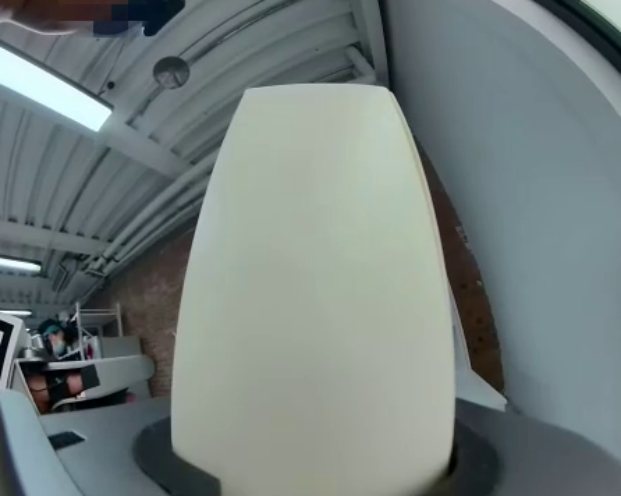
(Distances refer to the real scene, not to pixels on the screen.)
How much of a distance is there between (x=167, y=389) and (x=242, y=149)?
9.073 ft

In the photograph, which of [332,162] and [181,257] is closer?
[332,162]

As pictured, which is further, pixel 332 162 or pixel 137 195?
pixel 137 195

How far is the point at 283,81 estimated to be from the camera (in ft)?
4.811

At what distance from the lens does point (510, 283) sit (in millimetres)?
808

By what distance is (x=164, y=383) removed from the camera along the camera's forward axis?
70.13 inches

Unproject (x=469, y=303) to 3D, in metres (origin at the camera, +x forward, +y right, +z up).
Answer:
(1.090, 0.997, -0.323)

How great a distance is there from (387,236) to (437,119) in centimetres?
146.9

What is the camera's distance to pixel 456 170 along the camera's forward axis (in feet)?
3.593

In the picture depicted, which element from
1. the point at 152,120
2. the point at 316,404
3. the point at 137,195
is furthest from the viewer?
the point at 137,195

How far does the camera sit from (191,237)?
2.043 meters

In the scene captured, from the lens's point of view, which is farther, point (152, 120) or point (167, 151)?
point (167, 151)

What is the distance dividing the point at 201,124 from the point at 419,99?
169.9 centimetres

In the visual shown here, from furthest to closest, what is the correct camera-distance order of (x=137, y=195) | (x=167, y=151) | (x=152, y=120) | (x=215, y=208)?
(x=137, y=195)
(x=167, y=151)
(x=152, y=120)
(x=215, y=208)

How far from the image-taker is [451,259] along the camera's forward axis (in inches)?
47.17

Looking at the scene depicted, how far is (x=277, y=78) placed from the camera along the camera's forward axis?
143.1 centimetres

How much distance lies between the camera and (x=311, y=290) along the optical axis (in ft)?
0.197

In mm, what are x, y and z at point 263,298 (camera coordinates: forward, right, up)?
(59, -14, -15)

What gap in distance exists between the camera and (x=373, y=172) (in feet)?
0.247

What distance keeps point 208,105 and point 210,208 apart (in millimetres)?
1959

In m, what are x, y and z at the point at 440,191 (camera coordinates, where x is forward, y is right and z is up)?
(1.321, 0.902, 0.412)

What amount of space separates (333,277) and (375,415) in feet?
0.134

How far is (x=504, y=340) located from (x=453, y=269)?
0.548m
